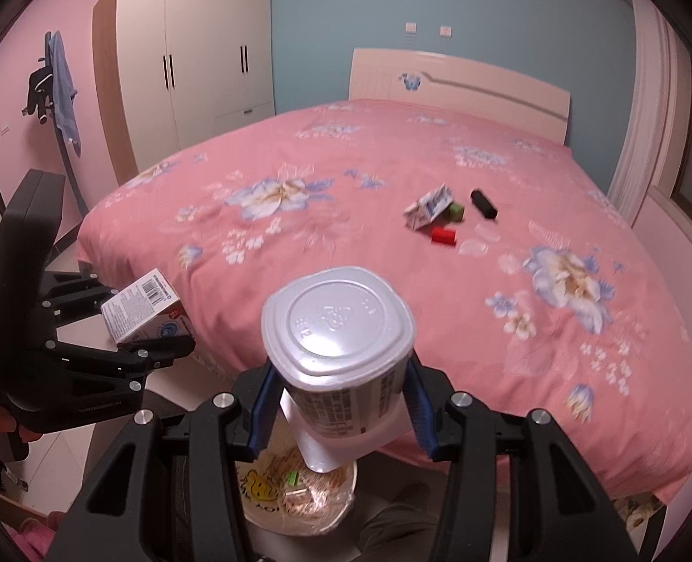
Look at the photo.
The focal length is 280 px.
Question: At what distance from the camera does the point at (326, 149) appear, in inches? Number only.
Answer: 30.9

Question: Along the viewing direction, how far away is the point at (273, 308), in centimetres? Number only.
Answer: 9.3

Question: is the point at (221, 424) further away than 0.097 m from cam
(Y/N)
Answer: N.

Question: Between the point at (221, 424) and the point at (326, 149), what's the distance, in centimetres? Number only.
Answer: 84.5

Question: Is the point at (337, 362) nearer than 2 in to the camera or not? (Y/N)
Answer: N.

